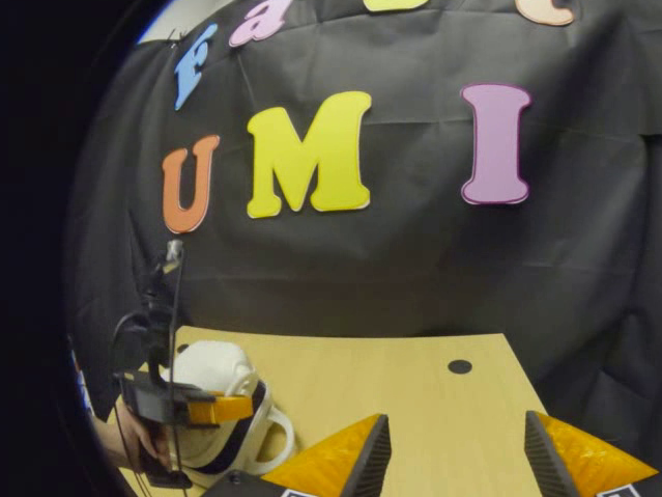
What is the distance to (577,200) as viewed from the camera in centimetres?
68.5

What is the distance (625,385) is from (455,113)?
3.384 feet

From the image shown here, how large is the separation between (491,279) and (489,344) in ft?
0.63

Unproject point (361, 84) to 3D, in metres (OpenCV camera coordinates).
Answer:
(0.035, -0.462, 0.761)

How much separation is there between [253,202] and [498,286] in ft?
2.22

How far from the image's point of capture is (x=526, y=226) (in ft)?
2.32

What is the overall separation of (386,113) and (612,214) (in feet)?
2.12

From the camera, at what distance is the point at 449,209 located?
0.73 metres

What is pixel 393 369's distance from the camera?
69.8 cm

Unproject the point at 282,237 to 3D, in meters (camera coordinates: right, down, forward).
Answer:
(-0.125, -0.036, 0.865)

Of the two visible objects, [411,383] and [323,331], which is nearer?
[411,383]

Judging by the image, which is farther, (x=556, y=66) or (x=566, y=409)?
(x=566, y=409)

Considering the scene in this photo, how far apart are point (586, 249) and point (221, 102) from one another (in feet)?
3.67

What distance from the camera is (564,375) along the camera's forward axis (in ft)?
2.50

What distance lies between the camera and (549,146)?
2.190 ft

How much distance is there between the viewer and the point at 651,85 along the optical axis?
0.54m

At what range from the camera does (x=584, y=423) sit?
76.6 cm

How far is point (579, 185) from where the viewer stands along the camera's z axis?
677 millimetres

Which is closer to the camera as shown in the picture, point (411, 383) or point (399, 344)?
point (411, 383)

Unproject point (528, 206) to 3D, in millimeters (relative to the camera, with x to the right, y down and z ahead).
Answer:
(450, -128, 698)

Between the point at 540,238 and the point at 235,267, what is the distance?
2.672ft
